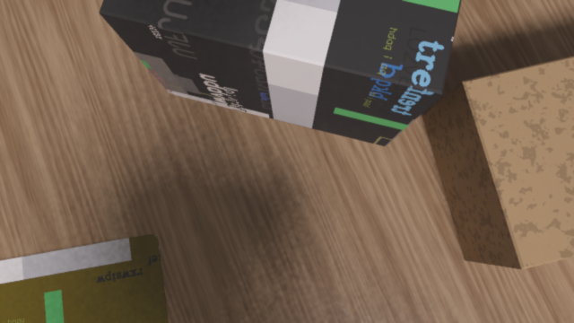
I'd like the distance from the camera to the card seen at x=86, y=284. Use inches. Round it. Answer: 8 in or so.
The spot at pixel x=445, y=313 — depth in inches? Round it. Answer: Approximately 8 in.
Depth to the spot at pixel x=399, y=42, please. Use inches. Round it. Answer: 5 in, roughly.
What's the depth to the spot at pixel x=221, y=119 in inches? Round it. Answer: Around 9 in.
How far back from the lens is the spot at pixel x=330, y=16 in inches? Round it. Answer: 5 in or so.
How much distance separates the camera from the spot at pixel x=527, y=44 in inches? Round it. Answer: Roughly 9 in from the viewpoint.
